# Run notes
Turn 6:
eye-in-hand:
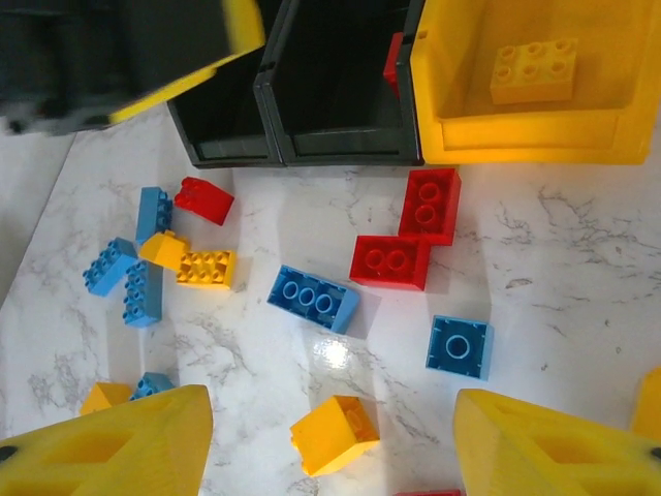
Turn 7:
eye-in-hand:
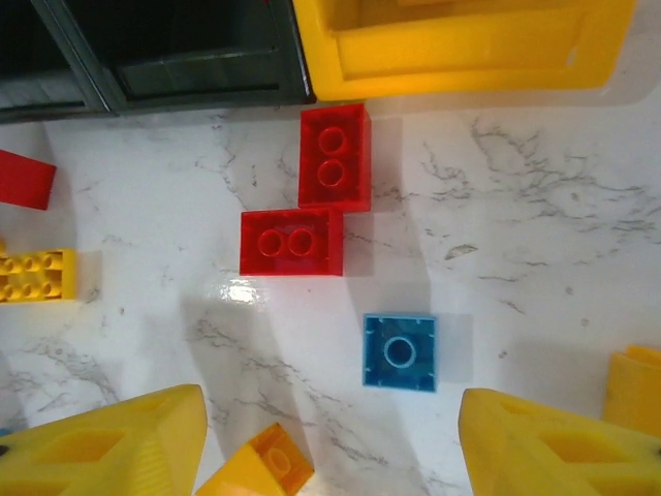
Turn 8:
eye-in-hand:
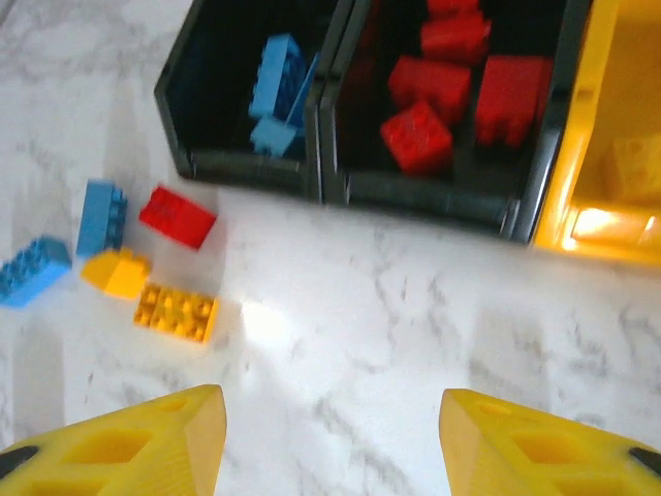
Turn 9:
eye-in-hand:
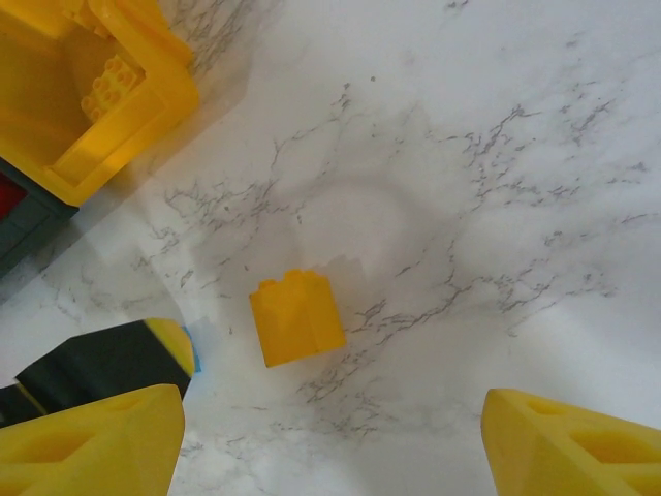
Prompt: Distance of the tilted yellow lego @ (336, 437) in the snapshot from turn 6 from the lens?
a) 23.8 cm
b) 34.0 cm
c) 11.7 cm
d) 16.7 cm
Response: a

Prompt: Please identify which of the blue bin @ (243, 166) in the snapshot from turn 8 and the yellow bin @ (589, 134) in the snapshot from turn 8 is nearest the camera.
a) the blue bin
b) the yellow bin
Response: b

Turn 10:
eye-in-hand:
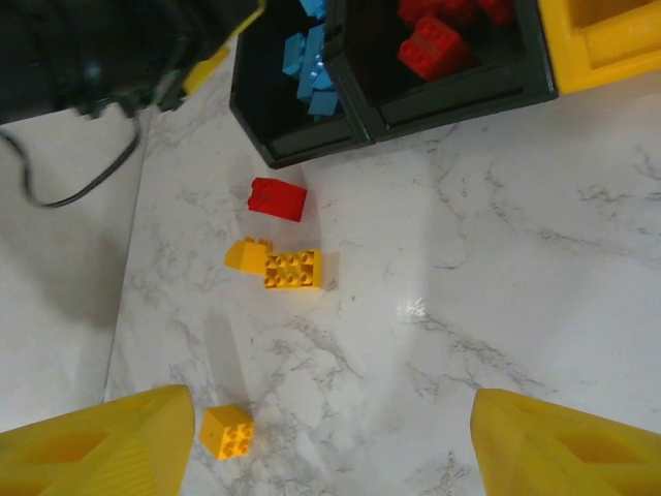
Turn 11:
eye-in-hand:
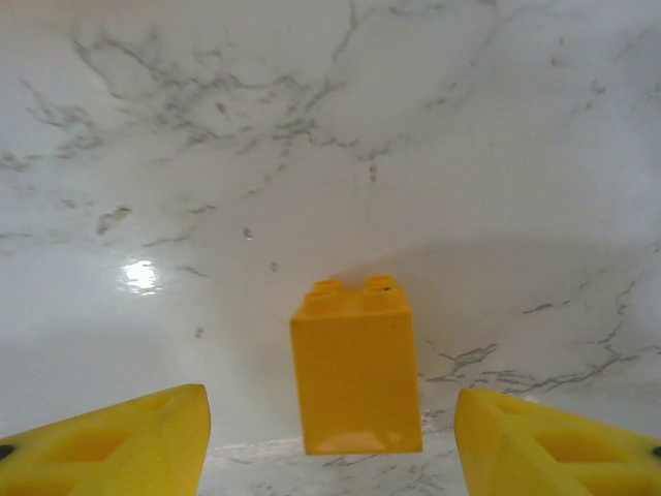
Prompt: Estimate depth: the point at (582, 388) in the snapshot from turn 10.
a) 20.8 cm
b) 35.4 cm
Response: a

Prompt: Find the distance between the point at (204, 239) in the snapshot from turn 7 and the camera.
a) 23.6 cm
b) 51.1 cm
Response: a

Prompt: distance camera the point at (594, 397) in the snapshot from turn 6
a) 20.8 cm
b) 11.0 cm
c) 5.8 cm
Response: a

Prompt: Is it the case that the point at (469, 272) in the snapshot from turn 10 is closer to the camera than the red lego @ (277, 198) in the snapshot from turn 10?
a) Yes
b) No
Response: a

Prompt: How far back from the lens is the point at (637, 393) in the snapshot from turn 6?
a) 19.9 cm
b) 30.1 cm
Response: a

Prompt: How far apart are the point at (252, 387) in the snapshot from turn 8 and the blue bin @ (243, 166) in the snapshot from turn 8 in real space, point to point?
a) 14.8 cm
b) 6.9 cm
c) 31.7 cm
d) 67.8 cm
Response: a

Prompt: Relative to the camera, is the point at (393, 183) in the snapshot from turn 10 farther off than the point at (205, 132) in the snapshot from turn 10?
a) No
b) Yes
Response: a

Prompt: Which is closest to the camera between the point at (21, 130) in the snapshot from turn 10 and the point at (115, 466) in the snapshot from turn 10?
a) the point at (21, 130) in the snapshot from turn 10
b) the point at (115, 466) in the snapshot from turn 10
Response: b

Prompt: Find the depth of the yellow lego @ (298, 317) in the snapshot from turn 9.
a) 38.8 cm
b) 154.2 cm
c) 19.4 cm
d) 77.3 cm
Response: c

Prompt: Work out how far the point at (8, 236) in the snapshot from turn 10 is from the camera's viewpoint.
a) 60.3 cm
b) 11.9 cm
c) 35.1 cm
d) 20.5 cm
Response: a

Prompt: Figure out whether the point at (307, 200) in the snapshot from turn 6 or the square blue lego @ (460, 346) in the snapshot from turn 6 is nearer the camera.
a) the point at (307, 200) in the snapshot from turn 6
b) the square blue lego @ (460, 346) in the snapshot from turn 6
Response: b

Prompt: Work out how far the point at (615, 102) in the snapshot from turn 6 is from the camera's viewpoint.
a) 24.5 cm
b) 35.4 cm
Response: a

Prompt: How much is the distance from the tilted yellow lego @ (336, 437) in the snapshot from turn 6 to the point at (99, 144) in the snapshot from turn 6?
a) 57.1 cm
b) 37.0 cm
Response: a

